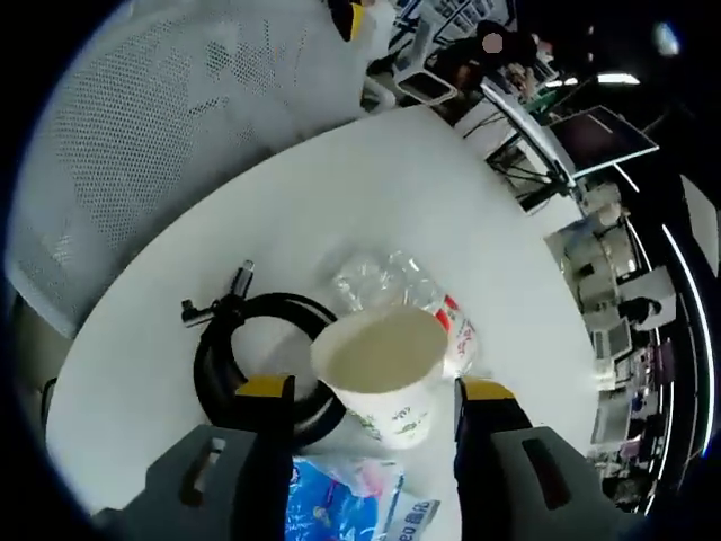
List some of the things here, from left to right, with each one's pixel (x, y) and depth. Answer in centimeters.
1. coiled black cable: [217, 377]; 11.6 cm
2. computer monitor: [544, 143]; 30.2 cm

